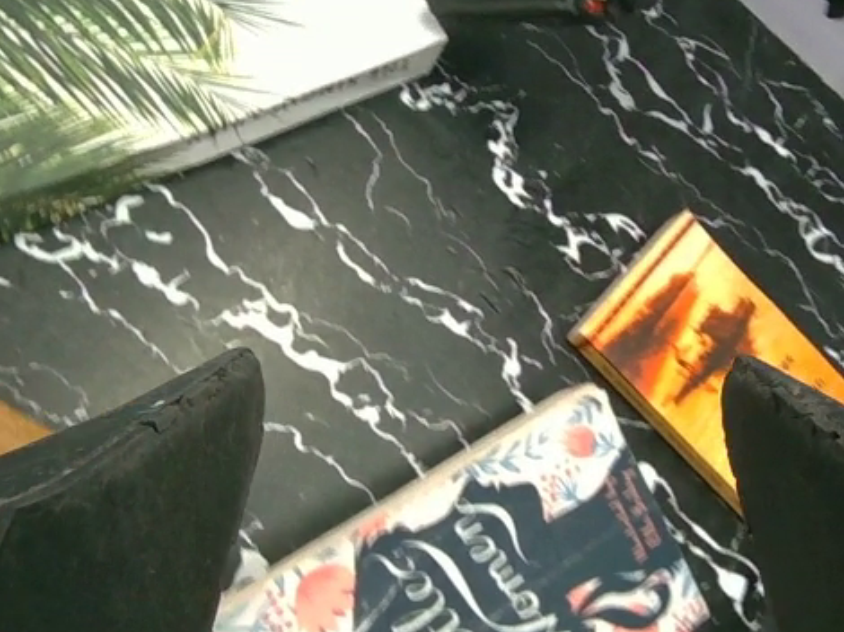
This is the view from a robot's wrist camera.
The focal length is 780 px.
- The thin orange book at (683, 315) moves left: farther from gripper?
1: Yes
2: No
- 2: No
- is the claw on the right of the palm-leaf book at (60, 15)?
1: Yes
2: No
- 1: Yes
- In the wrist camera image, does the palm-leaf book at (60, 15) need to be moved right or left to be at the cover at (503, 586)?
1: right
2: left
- 1: right
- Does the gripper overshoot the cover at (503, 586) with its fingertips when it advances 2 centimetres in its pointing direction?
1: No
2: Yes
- 1: No
